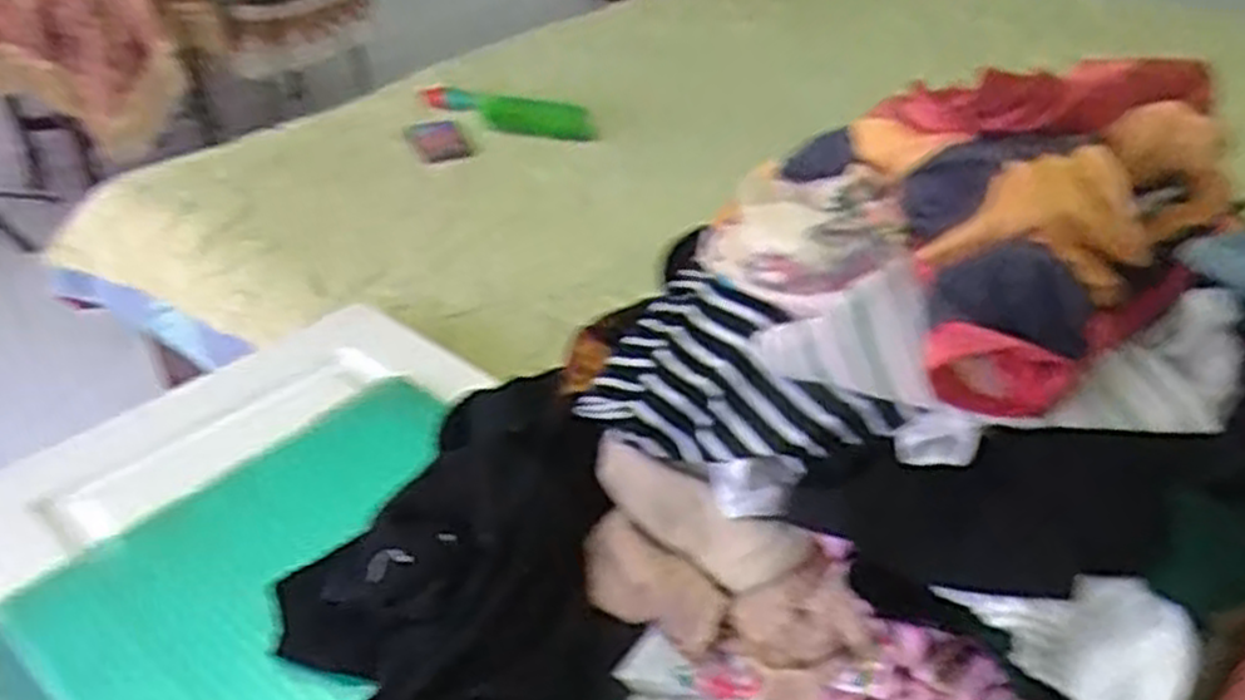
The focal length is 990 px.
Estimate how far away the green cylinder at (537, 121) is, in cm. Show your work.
Edge pixels: (478, 110), (594, 125)
Actual size ≈ 15.2 cm
Size in the image = sqrt((594 - 478)^2 + (125 - 110)^2) = 117 px
Depth = focal length * actual size / size in the image = 990 * 15.2 / 117 = 128.6 cm
